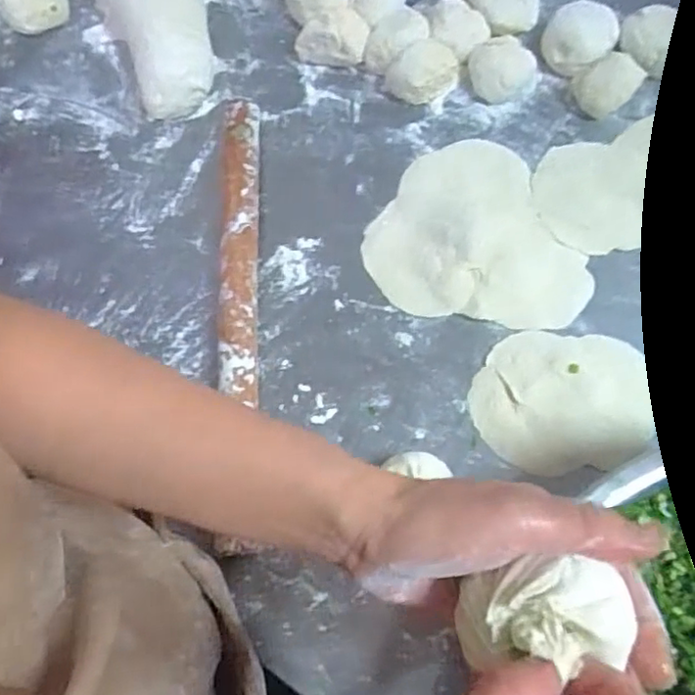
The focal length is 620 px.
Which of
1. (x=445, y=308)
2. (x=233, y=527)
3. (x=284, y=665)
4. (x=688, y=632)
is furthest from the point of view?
(x=445, y=308)

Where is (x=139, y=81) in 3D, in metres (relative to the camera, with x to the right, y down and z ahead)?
(-0.214, -0.273, 0.642)

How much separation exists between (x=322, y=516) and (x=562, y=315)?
36.0 cm

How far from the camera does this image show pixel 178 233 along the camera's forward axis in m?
0.585

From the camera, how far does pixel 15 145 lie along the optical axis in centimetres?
61.7

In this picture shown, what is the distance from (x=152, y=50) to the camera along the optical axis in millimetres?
649

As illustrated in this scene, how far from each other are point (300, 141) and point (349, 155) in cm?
5.2

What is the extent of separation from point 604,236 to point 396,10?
0.299 meters

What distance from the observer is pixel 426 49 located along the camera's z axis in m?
0.602

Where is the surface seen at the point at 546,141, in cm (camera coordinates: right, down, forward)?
(19.2, -19.9, 60.3)

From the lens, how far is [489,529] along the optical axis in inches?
9.09

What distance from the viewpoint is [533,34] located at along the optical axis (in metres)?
0.609

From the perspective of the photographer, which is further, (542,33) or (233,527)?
(542,33)

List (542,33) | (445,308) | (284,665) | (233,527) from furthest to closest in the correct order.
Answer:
(542,33), (445,308), (284,665), (233,527)

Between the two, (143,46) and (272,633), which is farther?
(143,46)

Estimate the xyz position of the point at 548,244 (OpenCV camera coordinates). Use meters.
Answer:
(0.181, -0.093, 0.561)

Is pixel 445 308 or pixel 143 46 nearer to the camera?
pixel 445 308

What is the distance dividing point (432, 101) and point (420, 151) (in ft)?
0.184

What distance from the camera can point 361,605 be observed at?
1.581 feet

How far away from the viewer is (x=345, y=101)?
62.7 cm

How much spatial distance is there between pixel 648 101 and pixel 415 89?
22.7 centimetres

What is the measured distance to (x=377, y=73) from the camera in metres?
0.621

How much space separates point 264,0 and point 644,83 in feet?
1.290
